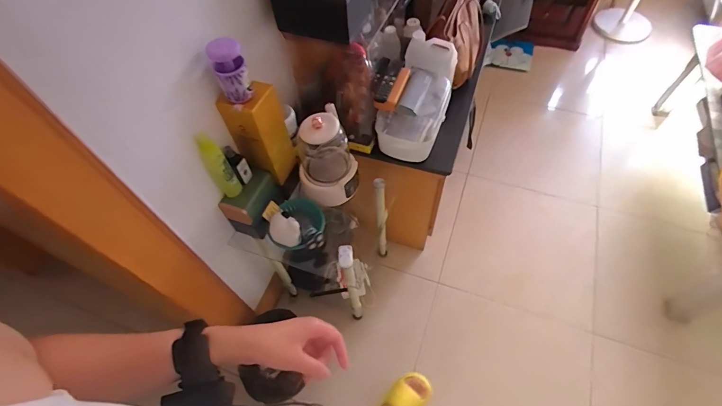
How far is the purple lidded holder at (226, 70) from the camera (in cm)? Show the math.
Edges: (217, 38), (245, 102)
Physical size: about 15.4 cm
Size in the image = sqrt((245 - 217)^2 + (102 - 38)^2) = 70 px
Focal length: about 370 px
Distance = focal length * physical size / size in the image = 370 * 15.4 / 70 = 81.4 cm
